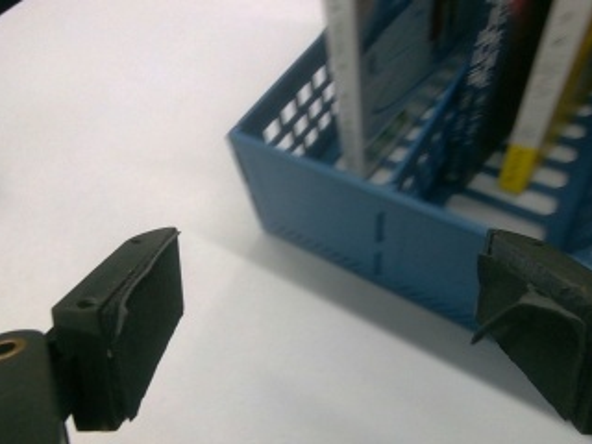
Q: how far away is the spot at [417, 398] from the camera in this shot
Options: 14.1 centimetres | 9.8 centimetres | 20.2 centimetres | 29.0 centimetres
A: 20.2 centimetres
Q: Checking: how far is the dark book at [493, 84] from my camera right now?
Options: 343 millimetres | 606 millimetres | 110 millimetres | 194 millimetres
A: 194 millimetres
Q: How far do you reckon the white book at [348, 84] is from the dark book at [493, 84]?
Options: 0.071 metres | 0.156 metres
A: 0.071 metres
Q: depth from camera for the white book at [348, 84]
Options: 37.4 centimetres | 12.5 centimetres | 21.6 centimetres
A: 21.6 centimetres
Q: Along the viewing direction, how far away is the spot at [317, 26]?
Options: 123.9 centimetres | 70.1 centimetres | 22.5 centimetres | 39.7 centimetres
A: 39.7 centimetres
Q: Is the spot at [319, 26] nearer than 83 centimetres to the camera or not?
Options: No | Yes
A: Yes
